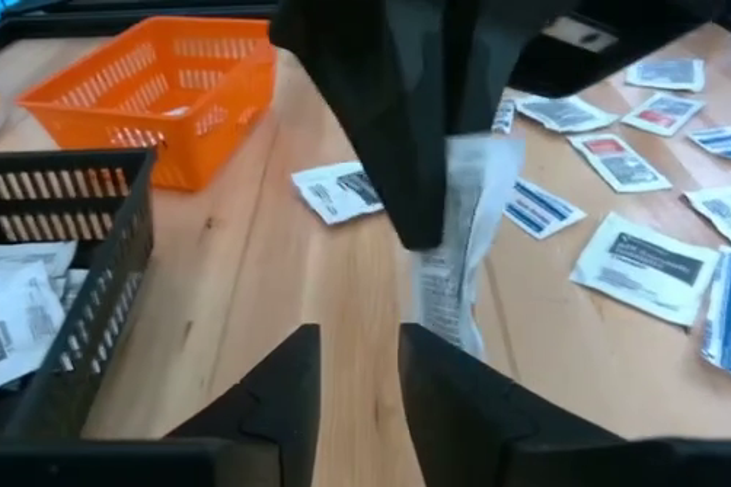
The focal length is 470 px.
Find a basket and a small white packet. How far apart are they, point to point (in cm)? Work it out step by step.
Basket: pixel (168, 89), depth ≈ 38.5 cm
Small white packet: pixel (667, 111), depth ≈ 33.2 cm
Difference across the image ≈ 37.3 cm
Depth difference = 38.5 - 33.2 = 5.3 cm
Total distance = sqrt(difference across the image^2 + depth difference^2) = sqrt(37.3^2 + 5.3^2) = 37.7 cm
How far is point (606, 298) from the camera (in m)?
0.213
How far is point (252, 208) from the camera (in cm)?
27.5
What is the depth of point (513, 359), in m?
0.193
